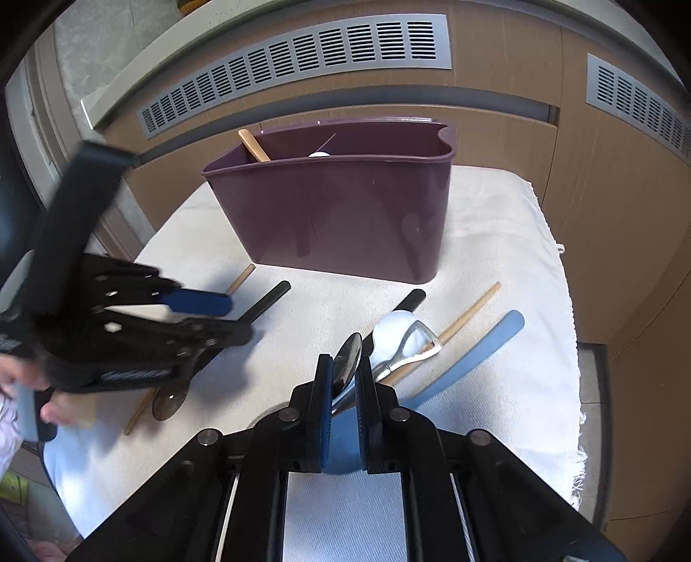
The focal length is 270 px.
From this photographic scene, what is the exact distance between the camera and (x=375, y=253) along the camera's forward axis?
18.9 centimetres

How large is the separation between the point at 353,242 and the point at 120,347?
0.159 meters

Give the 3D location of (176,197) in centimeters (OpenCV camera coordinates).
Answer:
(-40.2, -23.2, 51.7)

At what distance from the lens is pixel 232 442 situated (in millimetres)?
68

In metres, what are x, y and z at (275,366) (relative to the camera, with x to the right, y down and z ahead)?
(-0.048, 0.051, 0.177)

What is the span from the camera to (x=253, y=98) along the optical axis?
0.307 metres

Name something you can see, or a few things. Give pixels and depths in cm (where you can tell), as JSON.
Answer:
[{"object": "metal spoon", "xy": [349, 357]}, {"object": "metal opener", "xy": [421, 342], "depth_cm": 15.7}, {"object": "blue spatula", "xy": [475, 350], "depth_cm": 14.6}, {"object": "white spoon", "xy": [391, 333], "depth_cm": 16.1}, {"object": "black handle", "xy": [410, 301], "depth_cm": 19.1}, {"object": "wooden stick", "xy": [469, 314], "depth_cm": 16.9}]

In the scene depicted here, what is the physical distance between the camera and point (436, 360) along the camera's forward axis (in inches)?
6.22

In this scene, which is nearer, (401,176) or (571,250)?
(401,176)

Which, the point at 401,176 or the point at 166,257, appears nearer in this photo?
the point at 401,176

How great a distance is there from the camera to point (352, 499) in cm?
11.4

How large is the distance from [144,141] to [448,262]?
65.0cm

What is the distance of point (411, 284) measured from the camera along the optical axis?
0.203 meters

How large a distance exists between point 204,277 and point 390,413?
0.244m

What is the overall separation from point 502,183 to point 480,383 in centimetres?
25.4

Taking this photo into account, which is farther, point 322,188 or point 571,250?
point 571,250

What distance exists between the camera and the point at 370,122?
7.00 inches

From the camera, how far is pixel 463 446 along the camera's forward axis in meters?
0.065
